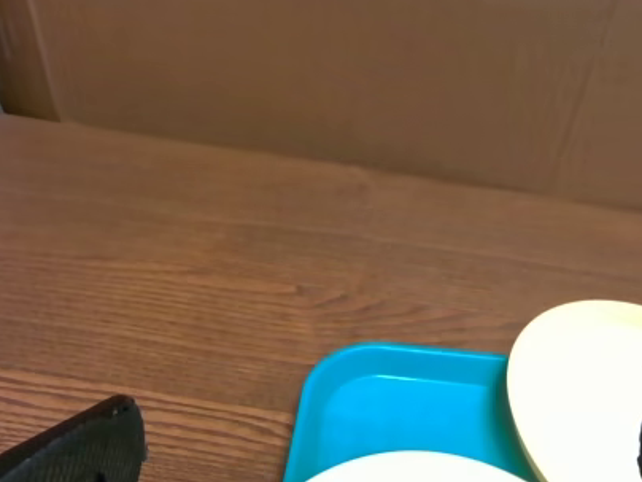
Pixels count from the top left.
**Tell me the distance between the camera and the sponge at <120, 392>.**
Not in this picture

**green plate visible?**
No

